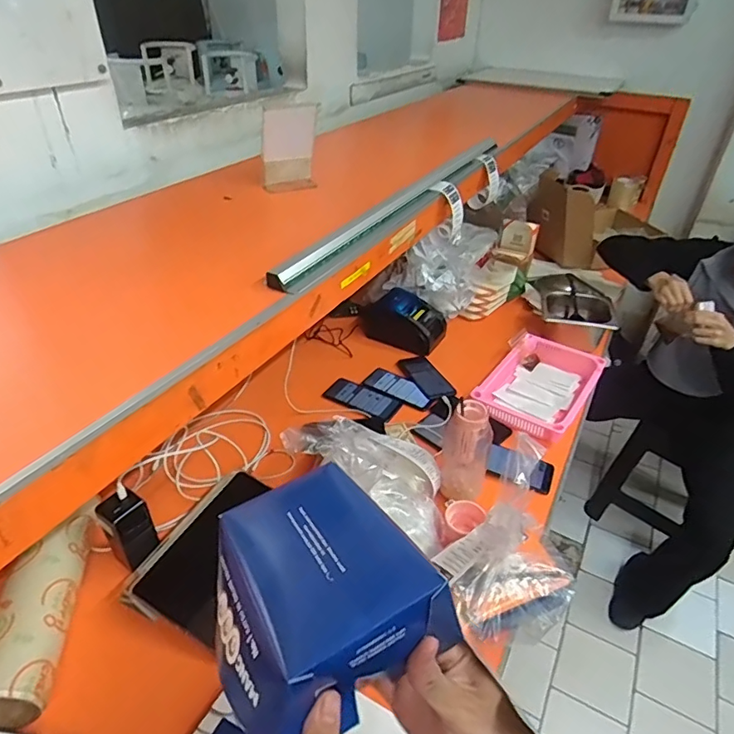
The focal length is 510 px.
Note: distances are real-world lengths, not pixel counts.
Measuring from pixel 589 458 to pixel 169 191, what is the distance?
6.186 ft

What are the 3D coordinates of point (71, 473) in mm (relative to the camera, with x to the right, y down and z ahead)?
(-260, 94, 452)

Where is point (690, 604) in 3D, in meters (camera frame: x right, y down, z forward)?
(1.009, 0.742, 1.598)

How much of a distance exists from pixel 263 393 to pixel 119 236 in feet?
1.39

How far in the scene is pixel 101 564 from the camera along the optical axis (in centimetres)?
80.3

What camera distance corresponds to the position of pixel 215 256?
96.6cm

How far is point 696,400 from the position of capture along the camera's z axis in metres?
1.44

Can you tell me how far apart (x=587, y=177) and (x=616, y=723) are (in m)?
1.90

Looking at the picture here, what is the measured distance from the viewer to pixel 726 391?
4.412 ft

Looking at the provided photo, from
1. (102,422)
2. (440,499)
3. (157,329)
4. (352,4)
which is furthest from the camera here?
(352,4)

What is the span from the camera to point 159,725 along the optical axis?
609 millimetres

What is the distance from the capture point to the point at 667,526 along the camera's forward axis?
1.71 m

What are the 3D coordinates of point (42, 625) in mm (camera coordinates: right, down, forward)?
(-409, 327, 647)

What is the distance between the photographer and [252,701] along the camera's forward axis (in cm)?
30.2

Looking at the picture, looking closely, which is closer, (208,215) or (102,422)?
(102,422)

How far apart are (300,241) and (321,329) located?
39.2 cm

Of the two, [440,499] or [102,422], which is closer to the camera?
[102,422]

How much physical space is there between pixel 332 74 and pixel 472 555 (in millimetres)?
1338

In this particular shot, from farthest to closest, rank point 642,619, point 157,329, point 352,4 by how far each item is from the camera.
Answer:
point 642,619, point 352,4, point 157,329

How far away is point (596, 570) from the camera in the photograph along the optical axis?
5.713 ft

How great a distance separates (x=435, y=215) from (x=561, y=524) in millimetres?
1368

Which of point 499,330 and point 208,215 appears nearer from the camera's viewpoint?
point 208,215

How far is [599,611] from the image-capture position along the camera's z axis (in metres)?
1.60
